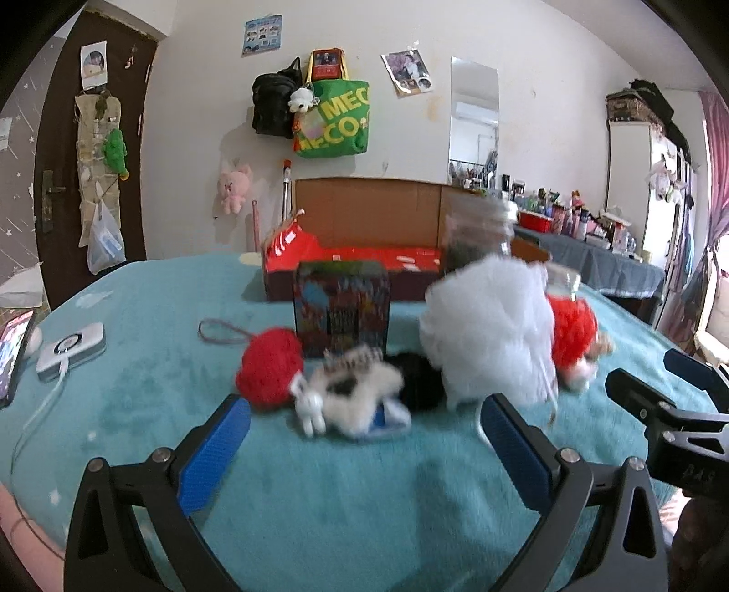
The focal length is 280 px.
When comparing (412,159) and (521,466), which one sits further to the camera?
(412,159)

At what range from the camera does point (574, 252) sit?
2.576 ft

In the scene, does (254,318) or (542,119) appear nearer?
(254,318)

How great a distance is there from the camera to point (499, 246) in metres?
0.176

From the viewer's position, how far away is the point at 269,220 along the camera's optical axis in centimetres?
130.1

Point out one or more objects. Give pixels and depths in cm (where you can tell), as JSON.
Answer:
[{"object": "patterned tin", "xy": [342, 314], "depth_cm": 18.7}, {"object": "red knitted ball", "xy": [269, 369], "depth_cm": 13.9}, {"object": "black scrunchie", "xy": [422, 380], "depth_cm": 15.0}, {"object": "open cardboard box", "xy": [365, 242], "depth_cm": 51.7}, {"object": "big white mesh pouf", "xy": [490, 333]}, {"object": "white fluffy toy", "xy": [351, 401], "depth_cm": 12.8}]

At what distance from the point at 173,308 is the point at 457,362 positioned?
28.8 centimetres

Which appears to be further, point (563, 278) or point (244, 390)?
point (563, 278)

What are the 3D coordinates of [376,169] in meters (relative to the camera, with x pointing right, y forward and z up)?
(0.055, 1.239, 0.719)

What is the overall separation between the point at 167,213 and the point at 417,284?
5.184ft

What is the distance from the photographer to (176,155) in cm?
107.1

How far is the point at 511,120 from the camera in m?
1.124

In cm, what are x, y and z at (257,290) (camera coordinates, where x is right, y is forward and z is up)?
(-12.6, 31.0, 3.0)

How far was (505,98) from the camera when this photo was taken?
1063mm

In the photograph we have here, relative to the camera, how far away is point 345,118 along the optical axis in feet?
3.117

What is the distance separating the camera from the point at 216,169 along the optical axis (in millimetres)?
1148

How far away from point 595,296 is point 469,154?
1.196 m

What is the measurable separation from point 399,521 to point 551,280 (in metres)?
0.225
